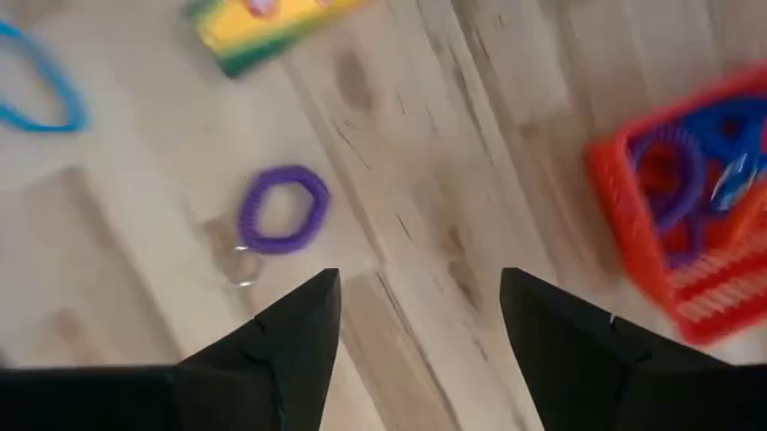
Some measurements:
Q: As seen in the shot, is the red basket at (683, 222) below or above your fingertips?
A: The red basket at (683, 222) appears above the fingertips in the shot.
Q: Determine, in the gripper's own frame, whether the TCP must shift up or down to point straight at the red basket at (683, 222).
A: For pointing at the red basket at (683, 222), the required vertical shift in the end effector's frame is down.
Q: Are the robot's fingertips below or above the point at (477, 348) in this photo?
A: The robot's fingertips appear above the point at (477, 348) in the photo.
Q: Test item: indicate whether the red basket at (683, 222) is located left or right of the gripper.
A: Compared with the jaws, the red basket at (683, 222) is off to the right.
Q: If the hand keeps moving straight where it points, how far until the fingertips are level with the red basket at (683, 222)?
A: Along the gripper's pointing direction, the red basket at (683, 222) lies ahead of the fingertips by 10.7 cm.
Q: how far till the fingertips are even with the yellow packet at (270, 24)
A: Along where the gripper points, the separation between its tips and the yellow packet at (270, 24) is 11.9 cm.
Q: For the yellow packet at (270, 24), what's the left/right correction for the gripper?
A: The lateral offset of the yellow packet at (270, 24) from the gripper fingertips is 7.1 cm to the left.
